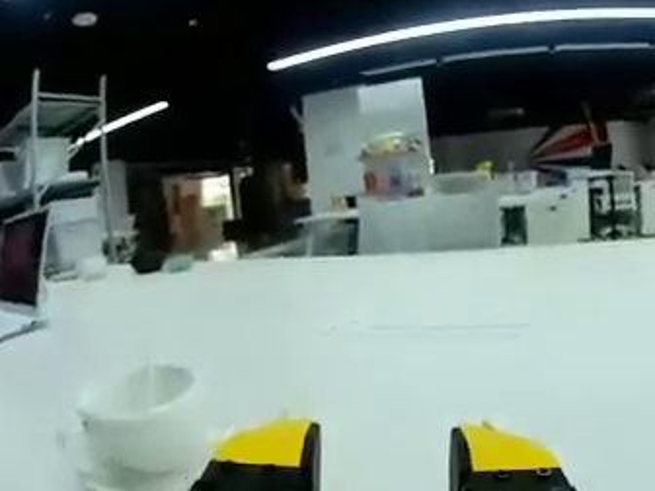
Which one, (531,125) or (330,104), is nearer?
(531,125)

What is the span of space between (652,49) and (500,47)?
2039 mm

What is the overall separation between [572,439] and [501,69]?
5.264m

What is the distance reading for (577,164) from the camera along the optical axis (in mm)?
4329

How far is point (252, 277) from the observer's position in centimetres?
104.8

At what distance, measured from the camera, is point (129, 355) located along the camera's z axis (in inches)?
21.64

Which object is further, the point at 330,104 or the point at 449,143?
the point at 330,104

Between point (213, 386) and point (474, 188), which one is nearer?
point (213, 386)

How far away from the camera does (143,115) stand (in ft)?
15.830

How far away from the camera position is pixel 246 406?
38.2 centimetres

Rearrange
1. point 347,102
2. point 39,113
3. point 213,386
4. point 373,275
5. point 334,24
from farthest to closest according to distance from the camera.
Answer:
point 347,102 > point 334,24 > point 39,113 > point 373,275 > point 213,386

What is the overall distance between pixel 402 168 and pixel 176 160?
9.692ft

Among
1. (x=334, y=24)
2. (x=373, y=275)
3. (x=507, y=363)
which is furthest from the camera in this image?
(x=334, y=24)

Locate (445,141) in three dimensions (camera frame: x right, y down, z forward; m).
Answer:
(1.441, -1.296, 4.835)

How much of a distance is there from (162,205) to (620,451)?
17.723ft

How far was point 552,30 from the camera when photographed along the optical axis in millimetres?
3496

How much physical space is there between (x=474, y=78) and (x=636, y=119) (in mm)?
2269

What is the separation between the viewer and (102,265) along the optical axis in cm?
139.1

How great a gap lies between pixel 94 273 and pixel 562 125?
16.548 feet

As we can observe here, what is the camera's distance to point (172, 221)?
16.479ft

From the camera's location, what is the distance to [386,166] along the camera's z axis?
13.514 feet

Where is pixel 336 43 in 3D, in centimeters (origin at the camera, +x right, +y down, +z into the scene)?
(4.2, -204.2, 383.5)

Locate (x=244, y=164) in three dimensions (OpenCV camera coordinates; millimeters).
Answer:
(-1098, -1045, 5260)
